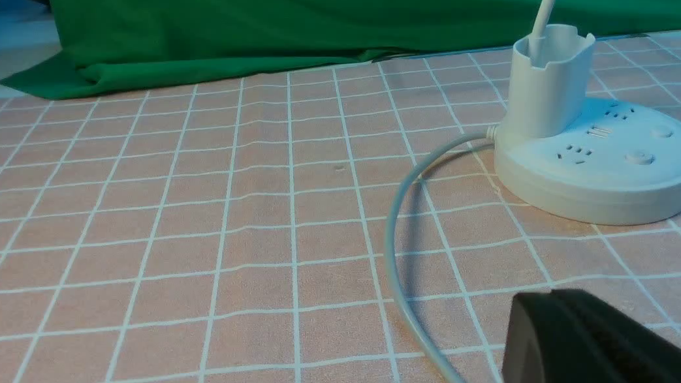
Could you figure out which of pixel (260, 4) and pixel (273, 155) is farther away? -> Comparing pixel (260, 4) with pixel (273, 155), the object at greater depth is pixel (260, 4).
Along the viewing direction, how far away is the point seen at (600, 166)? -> The point seen at (600, 166) is at a depth of 37.3 cm.
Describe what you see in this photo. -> A round white device with an upright holder sits on a pinkish tabletop marked with a grid of pale lines, and a light grey cord runs from it toward the front. Green fabric lies along the back. Part of a dark object, possibly the gripper, shows at the bottom right.
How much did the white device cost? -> Can't tell from the photo.
